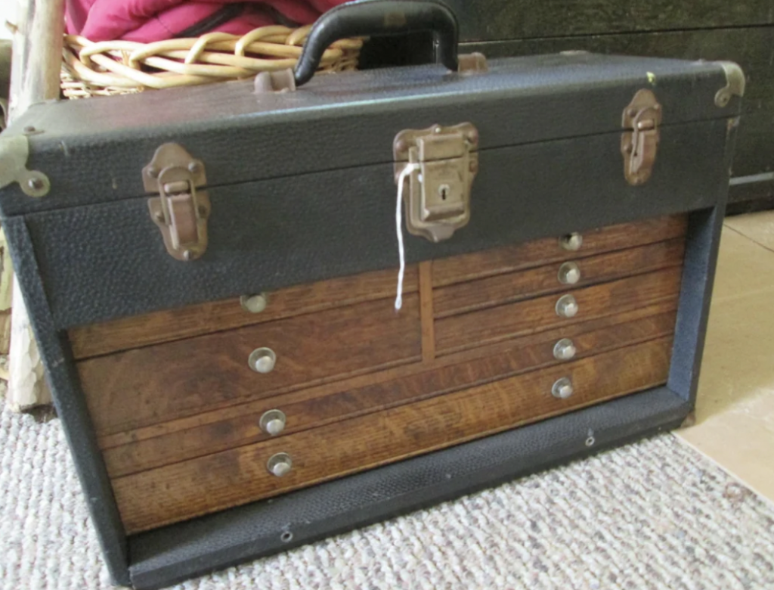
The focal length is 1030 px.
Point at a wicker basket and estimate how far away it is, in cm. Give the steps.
Location: (189, 60)
Edge pixels: (63, 72), (360, 46)
Span in pixels = sqrt((360 - 63)^2 + (72 - 46)^2) = 298 px
True span ≈ 23.0 cm
Depth = focal length * true span / span in pixels = 1030 * 23.0 / 298 = 79.5 cm
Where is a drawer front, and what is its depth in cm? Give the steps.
Location: (379, 389)
Edge pixels: (107, 459), (673, 316)
Span in pixels = sqrt((673 - 107)^2 + (459 - 316)^2) = 584 px
True span ≈ 41.2 cm
Depth = focal length * true span / span in pixels = 1030 * 41.2 / 584 = 72.7 cm
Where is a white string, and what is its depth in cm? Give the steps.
Location: (400, 233)
Edge pixels: (396, 310), (407, 165)
Span in pixels = sqrt((407 - 396)^2 + (310 - 165)^2) = 145 px
True span ≈ 9.5 cm
Depth = focal length * true span / span in pixels = 1030 * 9.5 / 145 = 67.5 cm
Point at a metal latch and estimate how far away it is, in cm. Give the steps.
Location: (438, 177)
Edge pixels: (434, 240), (441, 126)
Span in pixels = sqrt((441 - 434)^2 + (240 - 126)^2) = 114 px
True span ≈ 7.4 cm
Depth = focal length * true span / span in pixels = 1030 * 7.4 / 114 = 66.9 cm
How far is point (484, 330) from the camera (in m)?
0.753
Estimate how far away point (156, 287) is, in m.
0.633
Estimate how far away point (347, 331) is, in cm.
71.0
